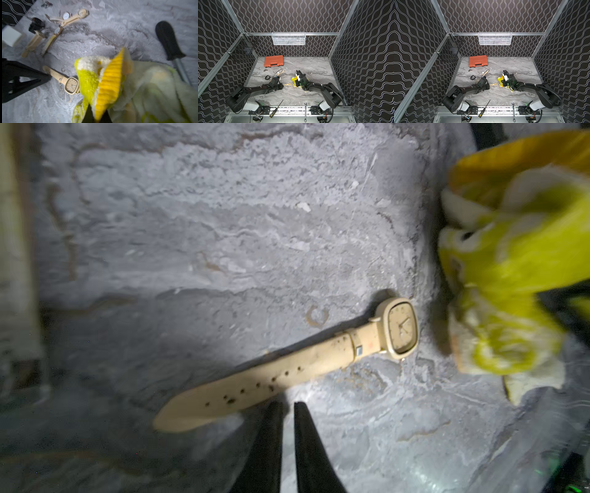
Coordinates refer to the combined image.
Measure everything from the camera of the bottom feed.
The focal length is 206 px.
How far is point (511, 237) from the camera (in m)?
0.108
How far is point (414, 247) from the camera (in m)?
0.153
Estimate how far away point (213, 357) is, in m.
0.088
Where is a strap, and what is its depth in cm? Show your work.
Position in the image: (255, 388)
Opposite edges: (153, 423), (378, 339)
Apparent size = √((378 - 153)² + (423 - 339)²) = 240 px
Physical size ≈ 11.5 cm
Distance = focal length · physical size / apparent size = 206 · 11.5 / 240 = 9.9 cm
